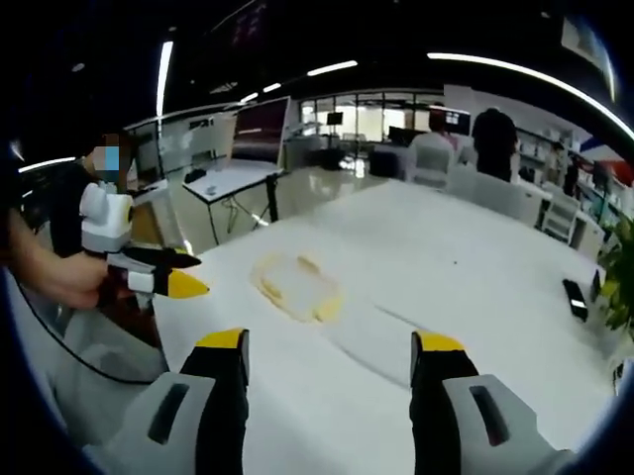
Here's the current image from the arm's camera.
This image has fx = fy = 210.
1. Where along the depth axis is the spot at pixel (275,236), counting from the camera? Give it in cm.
Roughly 56.8 centimeters
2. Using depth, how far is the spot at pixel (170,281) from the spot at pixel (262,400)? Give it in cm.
Roughly 18.2 centimeters
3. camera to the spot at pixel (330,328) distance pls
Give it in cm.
Roughly 31.0 centimeters
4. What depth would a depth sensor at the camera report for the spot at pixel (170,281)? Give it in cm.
Roughly 18.1 centimeters
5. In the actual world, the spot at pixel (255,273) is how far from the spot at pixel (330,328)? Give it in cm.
Roughly 20.8 centimeters
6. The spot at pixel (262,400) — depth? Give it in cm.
Roughly 20.1 centimeters
